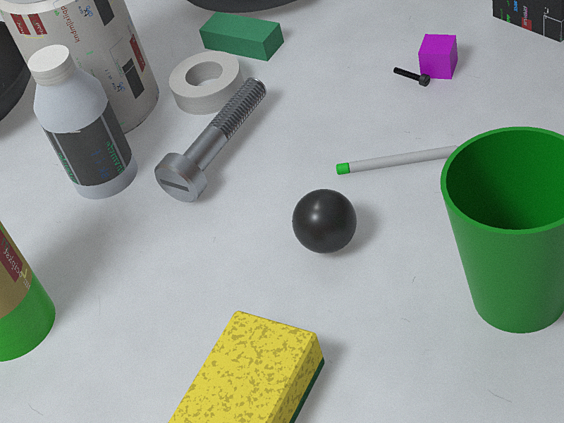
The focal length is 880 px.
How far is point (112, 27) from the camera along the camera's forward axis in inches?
26.10

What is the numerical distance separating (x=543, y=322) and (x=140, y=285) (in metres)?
0.267

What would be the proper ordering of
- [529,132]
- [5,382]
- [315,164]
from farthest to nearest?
[315,164] > [5,382] > [529,132]

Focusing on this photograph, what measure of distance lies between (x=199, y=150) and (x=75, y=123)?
0.296 feet

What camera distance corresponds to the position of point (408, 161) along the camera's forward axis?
628 millimetres

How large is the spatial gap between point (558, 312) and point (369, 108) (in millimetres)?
238

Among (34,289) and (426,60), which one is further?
(426,60)

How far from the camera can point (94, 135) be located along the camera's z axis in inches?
25.02

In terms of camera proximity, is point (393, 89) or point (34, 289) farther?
point (393, 89)

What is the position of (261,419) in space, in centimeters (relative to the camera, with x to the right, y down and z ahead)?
(-1.1, 11.3, 47.9)

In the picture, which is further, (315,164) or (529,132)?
(315,164)

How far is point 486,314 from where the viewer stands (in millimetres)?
520

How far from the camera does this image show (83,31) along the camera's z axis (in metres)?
0.646

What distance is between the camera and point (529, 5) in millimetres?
689

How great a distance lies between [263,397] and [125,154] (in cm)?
25.6

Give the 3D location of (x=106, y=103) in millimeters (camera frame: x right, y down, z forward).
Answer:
(-127, -78, 639)

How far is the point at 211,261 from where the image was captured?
1.996ft

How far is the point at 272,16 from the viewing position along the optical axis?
79.6 cm

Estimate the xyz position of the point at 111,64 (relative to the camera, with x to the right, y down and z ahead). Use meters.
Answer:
(-0.130, -0.113, 0.675)

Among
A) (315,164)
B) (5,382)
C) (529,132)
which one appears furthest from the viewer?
(315,164)

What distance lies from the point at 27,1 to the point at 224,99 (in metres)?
0.171

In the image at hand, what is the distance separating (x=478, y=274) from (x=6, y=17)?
39.0cm

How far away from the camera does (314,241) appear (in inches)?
22.33
